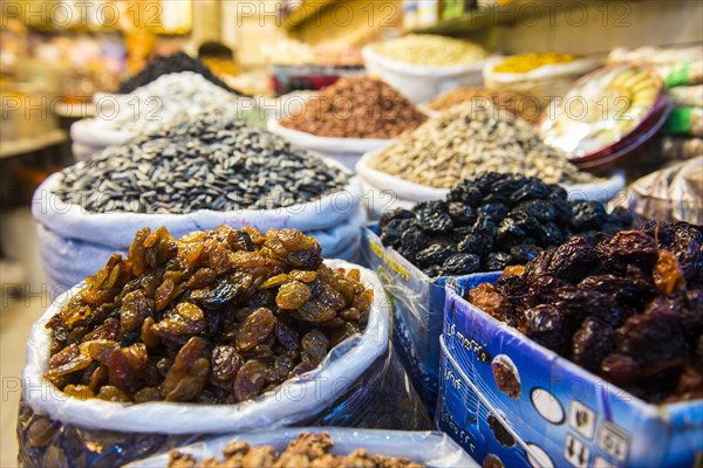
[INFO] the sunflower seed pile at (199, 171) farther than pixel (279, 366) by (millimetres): 229
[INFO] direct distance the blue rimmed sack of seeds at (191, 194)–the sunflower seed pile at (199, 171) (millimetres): 33
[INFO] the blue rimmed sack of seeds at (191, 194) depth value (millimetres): 731
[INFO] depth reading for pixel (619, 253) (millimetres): 509
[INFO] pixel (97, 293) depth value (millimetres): 555
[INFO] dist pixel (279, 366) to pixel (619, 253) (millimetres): 232
